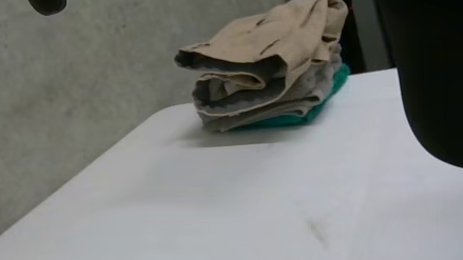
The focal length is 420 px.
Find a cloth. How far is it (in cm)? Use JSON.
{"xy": [253, 61], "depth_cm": 55.0}
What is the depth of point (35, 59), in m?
0.739
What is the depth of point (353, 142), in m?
0.519
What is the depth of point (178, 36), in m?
1.093
